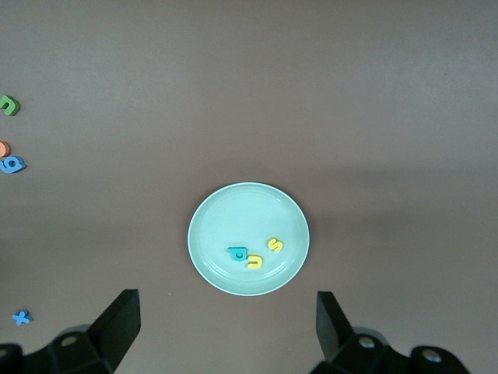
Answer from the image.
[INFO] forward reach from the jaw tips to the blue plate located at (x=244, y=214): 33.9 centimeters.
